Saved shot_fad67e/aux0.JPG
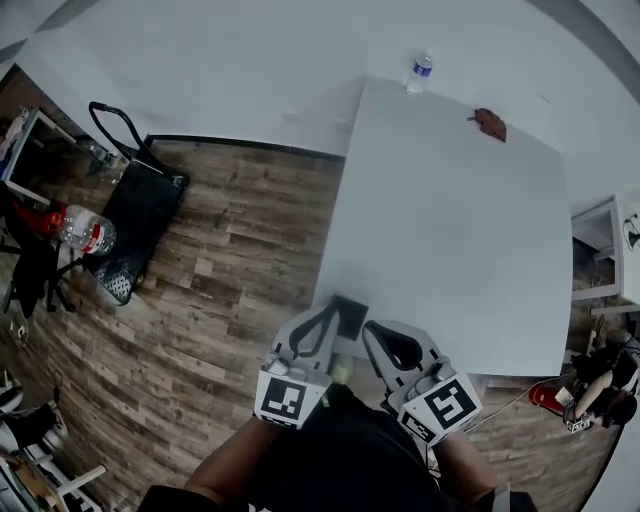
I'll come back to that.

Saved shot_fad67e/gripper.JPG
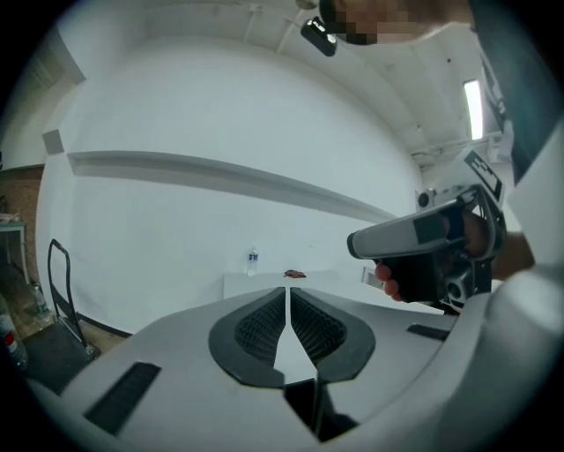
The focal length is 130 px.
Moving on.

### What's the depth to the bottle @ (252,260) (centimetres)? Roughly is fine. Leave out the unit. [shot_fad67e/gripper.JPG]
85

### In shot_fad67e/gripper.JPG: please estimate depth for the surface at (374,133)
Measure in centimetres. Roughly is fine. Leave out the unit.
123

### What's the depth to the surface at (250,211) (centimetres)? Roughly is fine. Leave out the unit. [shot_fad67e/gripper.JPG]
84

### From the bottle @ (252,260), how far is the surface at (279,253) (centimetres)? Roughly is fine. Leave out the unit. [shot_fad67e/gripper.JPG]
20

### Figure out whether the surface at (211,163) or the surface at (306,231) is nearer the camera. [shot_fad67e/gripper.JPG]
surface at (211,163)

